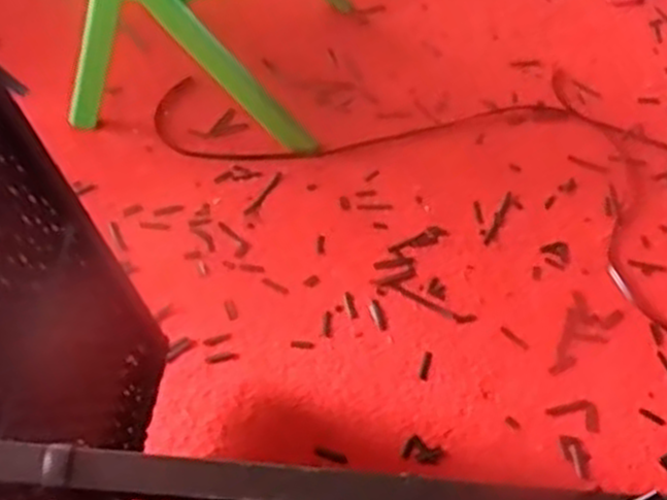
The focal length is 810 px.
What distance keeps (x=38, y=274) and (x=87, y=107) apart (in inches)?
25.96

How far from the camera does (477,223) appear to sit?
117.0 centimetres

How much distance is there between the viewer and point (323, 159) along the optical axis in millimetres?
1264

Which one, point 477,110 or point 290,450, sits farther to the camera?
point 477,110

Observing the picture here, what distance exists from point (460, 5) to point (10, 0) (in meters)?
0.819

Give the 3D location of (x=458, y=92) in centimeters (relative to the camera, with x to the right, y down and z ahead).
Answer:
(21.6, -26.9, 135.1)

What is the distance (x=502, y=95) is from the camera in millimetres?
1337

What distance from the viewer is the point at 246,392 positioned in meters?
1.039

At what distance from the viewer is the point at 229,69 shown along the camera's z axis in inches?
47.26

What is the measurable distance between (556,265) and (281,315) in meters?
0.390

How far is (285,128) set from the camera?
1252mm

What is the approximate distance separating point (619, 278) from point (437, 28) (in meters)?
0.608

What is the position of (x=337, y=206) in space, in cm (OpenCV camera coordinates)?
(1.1, -6.6, 121.2)

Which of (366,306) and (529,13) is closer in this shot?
(366,306)

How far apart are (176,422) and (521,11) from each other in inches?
37.88

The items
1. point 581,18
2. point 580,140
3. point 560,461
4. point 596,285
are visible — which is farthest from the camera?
point 581,18

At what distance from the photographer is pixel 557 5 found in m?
1.477

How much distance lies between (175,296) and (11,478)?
82.4 cm

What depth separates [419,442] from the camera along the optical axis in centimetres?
98.3

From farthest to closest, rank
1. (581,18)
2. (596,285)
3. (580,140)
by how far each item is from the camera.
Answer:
(581,18) → (580,140) → (596,285)

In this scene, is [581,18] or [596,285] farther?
[581,18]

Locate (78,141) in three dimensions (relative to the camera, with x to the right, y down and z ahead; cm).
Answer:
(-38.6, -17.0, 131.9)

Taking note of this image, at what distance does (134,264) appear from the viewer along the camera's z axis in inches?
45.82
